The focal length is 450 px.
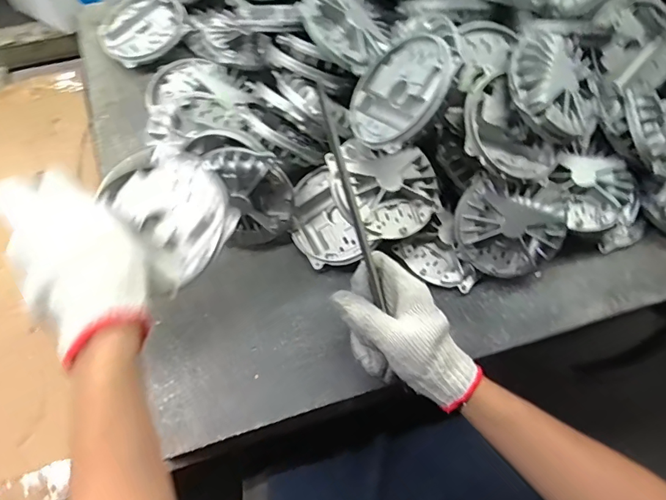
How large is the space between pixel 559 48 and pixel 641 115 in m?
0.11

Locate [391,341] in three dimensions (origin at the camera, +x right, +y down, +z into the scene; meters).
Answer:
(0.050, 0.078, 0.381)

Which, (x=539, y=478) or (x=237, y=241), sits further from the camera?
(x=237, y=241)

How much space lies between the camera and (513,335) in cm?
48.3

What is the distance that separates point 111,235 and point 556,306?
447 millimetres

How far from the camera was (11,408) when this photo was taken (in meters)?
0.50

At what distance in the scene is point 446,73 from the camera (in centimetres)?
36.9

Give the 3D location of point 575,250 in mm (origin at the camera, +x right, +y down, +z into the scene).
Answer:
(285, 1, 526)

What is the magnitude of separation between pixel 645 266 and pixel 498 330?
0.20 metres

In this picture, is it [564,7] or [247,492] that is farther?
[247,492]

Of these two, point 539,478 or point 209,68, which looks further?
point 209,68

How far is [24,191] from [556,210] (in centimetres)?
47.3

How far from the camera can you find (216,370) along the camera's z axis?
0.46 meters

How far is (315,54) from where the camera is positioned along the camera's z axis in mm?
460

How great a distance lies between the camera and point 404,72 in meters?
0.41

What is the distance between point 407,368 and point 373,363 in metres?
0.04

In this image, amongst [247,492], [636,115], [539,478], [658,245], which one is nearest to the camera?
[539,478]

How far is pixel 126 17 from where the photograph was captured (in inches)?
23.99

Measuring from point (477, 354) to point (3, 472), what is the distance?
520 mm

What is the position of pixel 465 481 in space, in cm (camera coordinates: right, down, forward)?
(15.8, 27.7, 53.6)

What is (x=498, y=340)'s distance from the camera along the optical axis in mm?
479

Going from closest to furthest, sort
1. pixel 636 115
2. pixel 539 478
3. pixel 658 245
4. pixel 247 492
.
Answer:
pixel 539 478 → pixel 636 115 → pixel 658 245 → pixel 247 492

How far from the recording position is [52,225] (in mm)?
320
